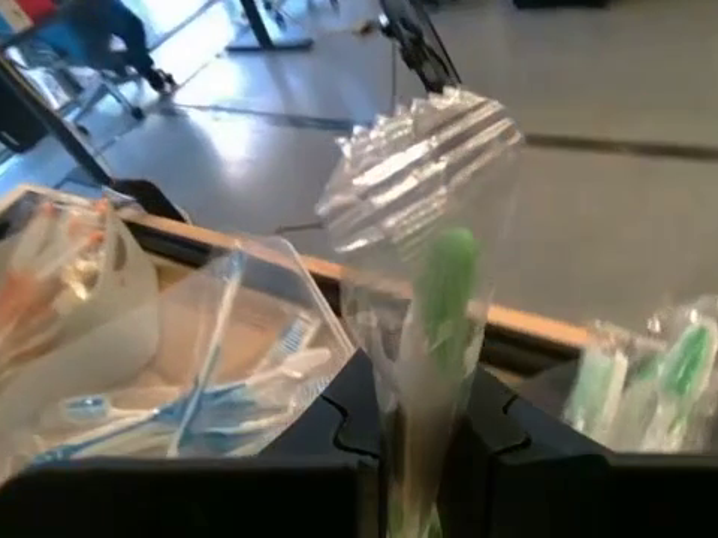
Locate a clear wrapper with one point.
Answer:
(443, 292)

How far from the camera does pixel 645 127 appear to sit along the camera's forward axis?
1624 millimetres

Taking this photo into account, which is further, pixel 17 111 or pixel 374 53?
pixel 17 111

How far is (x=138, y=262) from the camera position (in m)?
0.411

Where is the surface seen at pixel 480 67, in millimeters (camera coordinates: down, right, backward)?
(-912, 553, -2189)

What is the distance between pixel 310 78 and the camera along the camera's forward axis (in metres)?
2.660

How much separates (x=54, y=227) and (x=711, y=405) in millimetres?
418

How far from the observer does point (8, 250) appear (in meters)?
0.410

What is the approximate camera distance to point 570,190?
60.43 inches

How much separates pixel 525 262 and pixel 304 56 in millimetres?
2108

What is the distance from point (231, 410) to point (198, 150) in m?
2.450

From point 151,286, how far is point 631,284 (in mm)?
1219

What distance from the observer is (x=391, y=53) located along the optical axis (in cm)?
255.9

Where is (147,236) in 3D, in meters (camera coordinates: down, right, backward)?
(-0.031, -0.205, -0.472)

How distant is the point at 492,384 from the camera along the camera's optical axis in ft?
0.257

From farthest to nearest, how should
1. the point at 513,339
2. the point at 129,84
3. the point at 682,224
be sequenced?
1. the point at 129,84
2. the point at 682,224
3. the point at 513,339

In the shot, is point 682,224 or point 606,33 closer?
point 682,224

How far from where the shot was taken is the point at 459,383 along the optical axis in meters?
0.076
